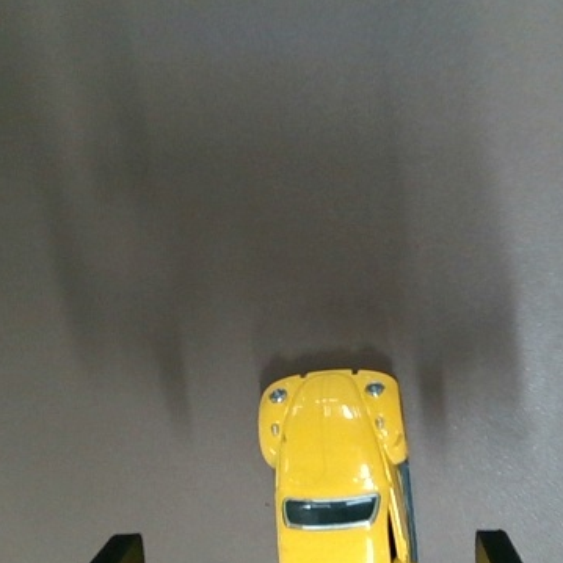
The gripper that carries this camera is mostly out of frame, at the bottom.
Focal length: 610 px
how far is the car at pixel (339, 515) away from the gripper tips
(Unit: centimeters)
About 1.2 centimeters.
